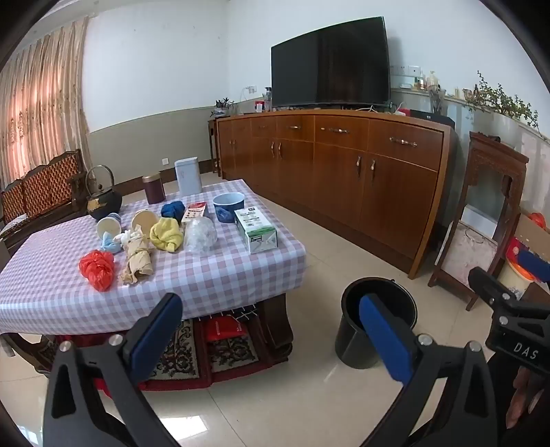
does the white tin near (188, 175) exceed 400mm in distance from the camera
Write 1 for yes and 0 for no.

1

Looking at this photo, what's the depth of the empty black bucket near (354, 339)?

Around 488mm

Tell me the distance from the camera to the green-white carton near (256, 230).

Around 378mm

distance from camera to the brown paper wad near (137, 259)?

Around 335mm

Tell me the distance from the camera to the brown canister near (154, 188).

Around 638mm

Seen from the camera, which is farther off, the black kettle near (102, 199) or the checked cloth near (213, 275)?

The black kettle

